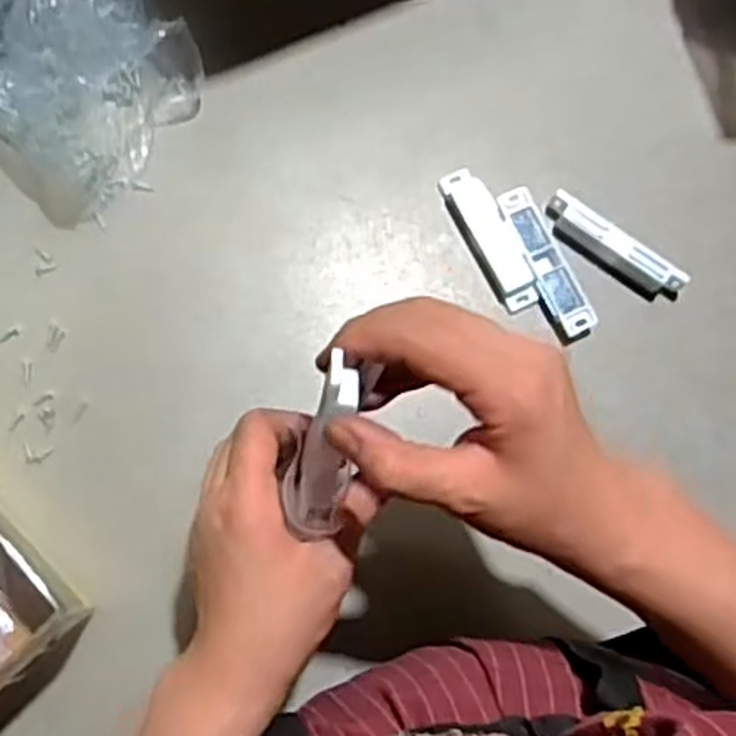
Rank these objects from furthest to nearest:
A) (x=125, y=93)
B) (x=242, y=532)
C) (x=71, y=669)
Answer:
(x=125, y=93) > (x=71, y=669) > (x=242, y=532)

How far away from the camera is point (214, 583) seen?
0.405 m

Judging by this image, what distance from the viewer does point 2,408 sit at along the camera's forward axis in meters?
0.520

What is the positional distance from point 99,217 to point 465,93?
9.60 inches

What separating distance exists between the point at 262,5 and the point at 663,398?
0.380 metres

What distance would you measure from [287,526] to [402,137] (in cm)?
28.1

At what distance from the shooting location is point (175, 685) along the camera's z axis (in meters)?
0.396

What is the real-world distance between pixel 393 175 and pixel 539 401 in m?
0.258

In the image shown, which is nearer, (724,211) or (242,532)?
(242,532)

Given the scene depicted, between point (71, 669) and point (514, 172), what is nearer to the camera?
point (71, 669)

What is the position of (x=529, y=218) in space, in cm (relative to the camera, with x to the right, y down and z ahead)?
(9.4, -9.0, 56.9)

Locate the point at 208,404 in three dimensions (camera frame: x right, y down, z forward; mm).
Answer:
(-97, 22, 539)

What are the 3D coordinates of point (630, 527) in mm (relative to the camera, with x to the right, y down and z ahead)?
(105, 66, 386)

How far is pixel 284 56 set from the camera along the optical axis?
1.903 feet

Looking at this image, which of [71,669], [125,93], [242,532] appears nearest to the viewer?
[242,532]

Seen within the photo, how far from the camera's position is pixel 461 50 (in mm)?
601

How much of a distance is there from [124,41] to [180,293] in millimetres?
162

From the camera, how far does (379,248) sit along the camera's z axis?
1.855 ft

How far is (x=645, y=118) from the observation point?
1.979 ft

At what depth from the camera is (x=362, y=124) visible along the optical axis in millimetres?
576

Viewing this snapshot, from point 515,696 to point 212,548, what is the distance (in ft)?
0.489

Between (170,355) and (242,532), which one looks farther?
(170,355)

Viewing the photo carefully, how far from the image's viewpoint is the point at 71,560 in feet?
1.687
